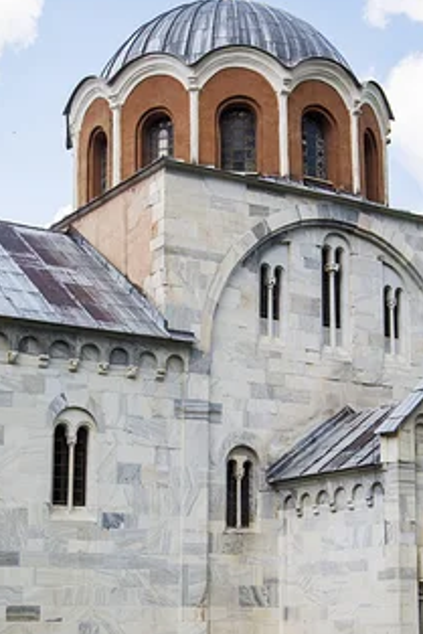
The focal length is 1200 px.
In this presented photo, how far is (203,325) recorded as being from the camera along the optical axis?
24.9 metres

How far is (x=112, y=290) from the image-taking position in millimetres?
25531

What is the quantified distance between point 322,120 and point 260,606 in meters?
11.8

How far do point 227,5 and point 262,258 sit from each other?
299 inches

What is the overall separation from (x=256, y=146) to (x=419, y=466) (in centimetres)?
935

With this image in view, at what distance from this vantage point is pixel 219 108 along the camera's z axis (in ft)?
92.1

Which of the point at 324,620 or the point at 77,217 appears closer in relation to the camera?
the point at 324,620

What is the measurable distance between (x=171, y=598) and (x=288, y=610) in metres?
2.68

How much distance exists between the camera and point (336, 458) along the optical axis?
23.6 meters

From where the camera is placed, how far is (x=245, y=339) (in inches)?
1005

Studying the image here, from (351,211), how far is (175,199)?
4.48 metres

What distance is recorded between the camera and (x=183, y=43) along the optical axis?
2908cm

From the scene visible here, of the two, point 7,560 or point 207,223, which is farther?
point 207,223

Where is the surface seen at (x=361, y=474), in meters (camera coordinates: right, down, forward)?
(2.88, 3.03, 22.89)

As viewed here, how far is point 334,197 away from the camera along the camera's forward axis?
27067 millimetres

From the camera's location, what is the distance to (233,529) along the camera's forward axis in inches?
962

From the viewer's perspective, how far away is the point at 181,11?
3047cm

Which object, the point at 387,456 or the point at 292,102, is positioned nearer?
the point at 387,456

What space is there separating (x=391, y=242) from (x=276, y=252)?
313cm

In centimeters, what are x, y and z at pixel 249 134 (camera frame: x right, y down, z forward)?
(91, -426, 2841)

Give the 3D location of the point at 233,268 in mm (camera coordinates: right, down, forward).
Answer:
(478, -1031, 25697)
